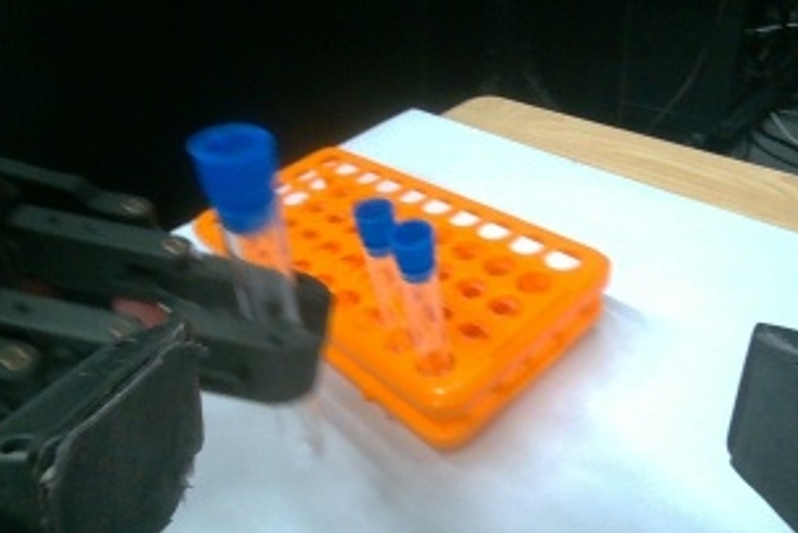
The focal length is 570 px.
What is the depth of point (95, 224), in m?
0.161
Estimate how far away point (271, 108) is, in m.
1.158
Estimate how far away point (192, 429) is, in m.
0.088
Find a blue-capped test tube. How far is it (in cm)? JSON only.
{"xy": [232, 150], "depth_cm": 12.3}
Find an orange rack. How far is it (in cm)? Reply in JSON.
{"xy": [521, 277], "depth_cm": 28.0}
